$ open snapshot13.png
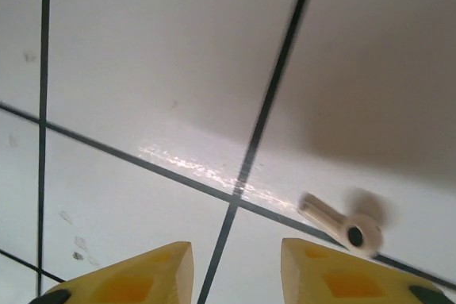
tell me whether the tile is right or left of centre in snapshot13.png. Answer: left
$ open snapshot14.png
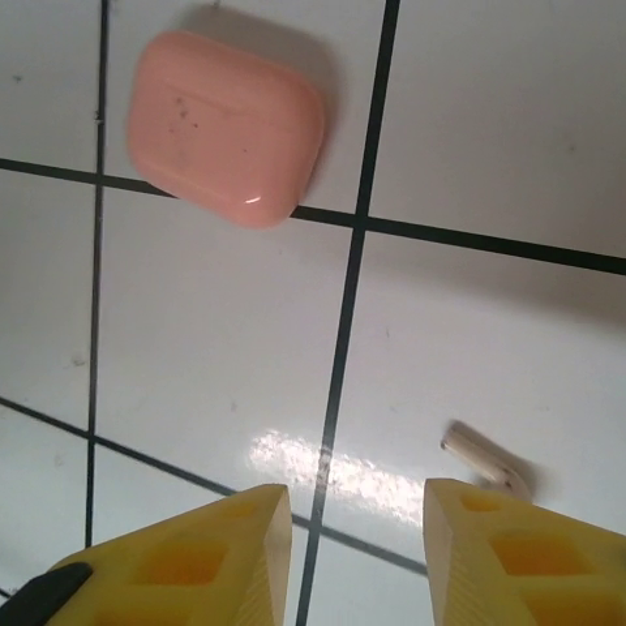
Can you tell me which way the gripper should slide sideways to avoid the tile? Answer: right
